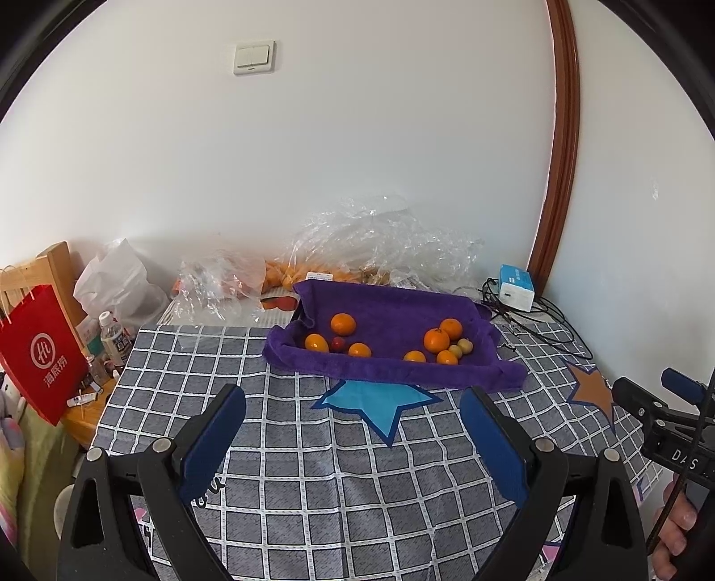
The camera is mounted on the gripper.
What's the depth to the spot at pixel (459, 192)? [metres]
approx. 0.592 metres
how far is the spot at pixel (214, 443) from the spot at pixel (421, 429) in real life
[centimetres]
approx. 29.3 centimetres
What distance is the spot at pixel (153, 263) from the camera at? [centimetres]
approx. 58.7 centimetres
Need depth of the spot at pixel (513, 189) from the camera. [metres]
approx. 0.591 metres
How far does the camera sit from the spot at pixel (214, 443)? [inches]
approx. 3.0 inches
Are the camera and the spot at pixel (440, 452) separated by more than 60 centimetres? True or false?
false
